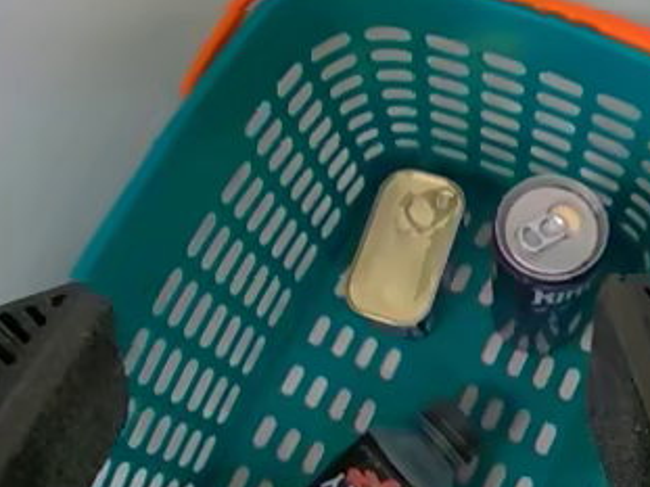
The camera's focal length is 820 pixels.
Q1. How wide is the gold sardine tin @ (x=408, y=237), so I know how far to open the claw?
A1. 56 mm

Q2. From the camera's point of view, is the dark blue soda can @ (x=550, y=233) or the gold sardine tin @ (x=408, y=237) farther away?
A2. Looks like the gold sardine tin.

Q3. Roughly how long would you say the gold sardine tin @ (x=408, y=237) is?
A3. close to 100 mm

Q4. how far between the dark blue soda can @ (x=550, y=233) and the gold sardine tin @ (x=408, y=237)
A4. ~133 mm

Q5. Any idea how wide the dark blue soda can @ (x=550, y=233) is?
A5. About 51 mm, judging by the image.

